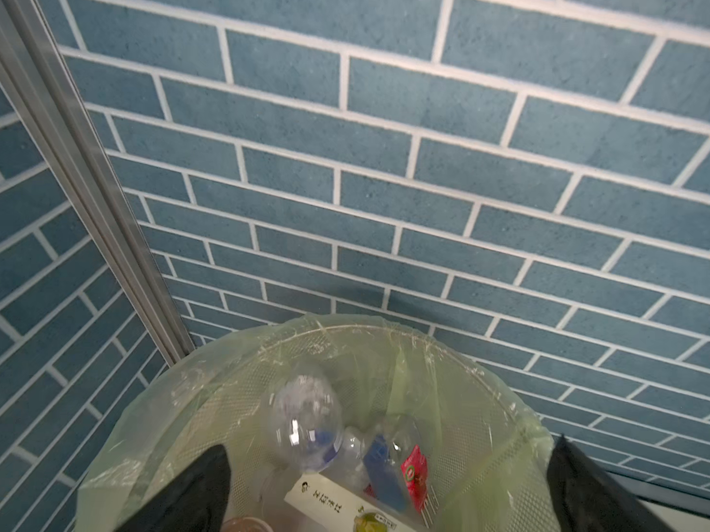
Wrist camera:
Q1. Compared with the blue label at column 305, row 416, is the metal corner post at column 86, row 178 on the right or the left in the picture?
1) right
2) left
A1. 2

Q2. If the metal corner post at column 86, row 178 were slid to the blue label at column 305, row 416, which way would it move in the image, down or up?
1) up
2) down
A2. 2

